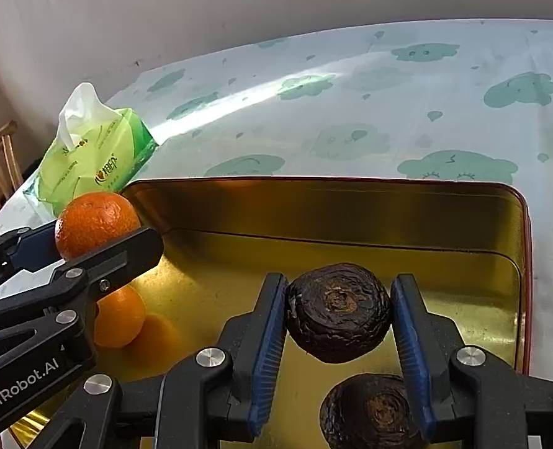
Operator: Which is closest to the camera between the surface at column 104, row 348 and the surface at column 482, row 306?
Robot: The surface at column 482, row 306.
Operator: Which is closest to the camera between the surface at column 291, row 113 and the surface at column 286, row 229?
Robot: The surface at column 286, row 229.
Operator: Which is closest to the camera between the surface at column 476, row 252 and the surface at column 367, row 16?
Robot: The surface at column 476, row 252.
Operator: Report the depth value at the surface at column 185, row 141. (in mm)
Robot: Approx. 373 mm.
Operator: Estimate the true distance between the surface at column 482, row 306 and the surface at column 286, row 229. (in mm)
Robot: Approx. 112 mm.
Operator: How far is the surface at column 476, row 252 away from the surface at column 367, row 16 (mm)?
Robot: Approx. 486 mm.
